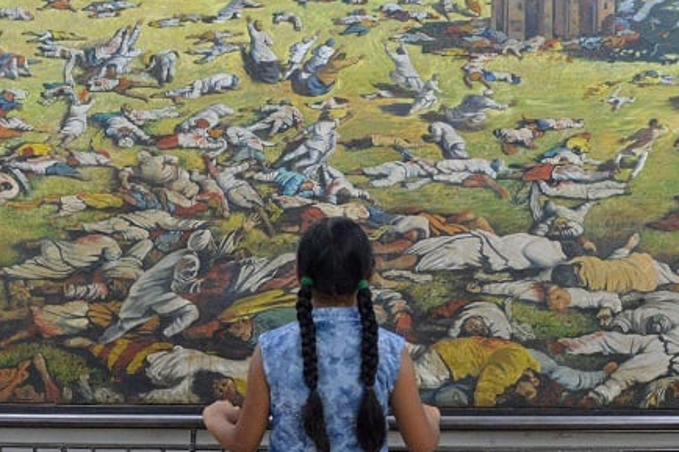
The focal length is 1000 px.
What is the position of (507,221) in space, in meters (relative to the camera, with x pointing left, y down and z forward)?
(-0.90, -0.02, 5.49)

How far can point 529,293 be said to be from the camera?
548 centimetres

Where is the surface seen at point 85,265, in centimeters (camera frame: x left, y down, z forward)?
(139, 21, 536)

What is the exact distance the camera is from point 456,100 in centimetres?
548

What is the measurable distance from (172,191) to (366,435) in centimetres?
333

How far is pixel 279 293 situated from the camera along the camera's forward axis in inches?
214

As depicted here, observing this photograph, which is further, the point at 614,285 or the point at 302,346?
the point at 614,285

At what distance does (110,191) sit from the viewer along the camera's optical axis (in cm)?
537

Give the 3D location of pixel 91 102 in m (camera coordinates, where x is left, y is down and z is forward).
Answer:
(1.34, -0.67, 5.37)

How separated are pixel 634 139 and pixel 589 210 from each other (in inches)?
17.4

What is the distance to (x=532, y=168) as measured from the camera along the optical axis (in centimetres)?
551

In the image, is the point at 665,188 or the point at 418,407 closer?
the point at 418,407

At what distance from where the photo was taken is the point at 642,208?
5.53m

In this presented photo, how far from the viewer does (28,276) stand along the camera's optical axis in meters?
5.35

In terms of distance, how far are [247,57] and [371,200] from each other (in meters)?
1.02

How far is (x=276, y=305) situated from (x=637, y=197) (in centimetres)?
202

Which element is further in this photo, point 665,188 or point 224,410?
point 665,188

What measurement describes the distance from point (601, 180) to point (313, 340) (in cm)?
360

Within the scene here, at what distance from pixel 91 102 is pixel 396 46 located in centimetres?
167

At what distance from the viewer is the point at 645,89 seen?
18.2 ft

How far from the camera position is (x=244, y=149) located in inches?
213
